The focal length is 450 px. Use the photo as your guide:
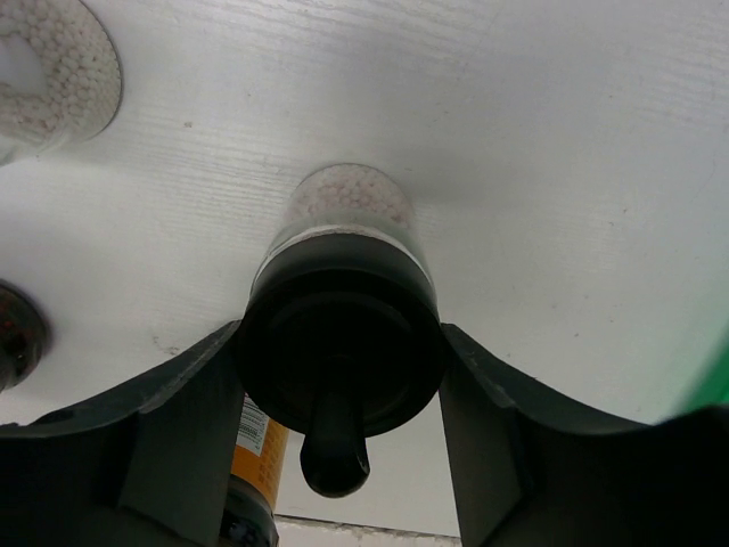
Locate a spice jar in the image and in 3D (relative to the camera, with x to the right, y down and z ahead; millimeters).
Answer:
(343,218), at (-6, -21, 149)

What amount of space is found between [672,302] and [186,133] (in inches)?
10.46

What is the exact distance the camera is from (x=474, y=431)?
0.096m

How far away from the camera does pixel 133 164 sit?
0.208 meters

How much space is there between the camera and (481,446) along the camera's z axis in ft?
0.299

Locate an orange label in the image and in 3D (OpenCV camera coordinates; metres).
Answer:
(260,438), at (-0.043, 0.068, 0.192)

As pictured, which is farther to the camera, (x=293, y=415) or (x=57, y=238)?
(x=57, y=238)

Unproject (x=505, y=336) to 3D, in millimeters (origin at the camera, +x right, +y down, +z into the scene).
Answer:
(82, 32, 252)

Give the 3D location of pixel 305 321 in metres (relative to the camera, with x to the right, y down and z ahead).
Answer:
(-0.014, 0.011, 0.119)

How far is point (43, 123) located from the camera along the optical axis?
5.89 inches

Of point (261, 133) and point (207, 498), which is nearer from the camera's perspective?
point (207, 498)

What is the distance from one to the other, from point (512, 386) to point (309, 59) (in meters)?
0.159

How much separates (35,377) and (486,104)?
29.7 cm

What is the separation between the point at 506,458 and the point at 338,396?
45 mm

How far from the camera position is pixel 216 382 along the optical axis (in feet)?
0.375

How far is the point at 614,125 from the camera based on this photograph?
0.199 meters

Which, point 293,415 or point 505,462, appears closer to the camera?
point 505,462

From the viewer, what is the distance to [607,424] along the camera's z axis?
6.5cm

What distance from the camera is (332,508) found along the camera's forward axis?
1.058 feet
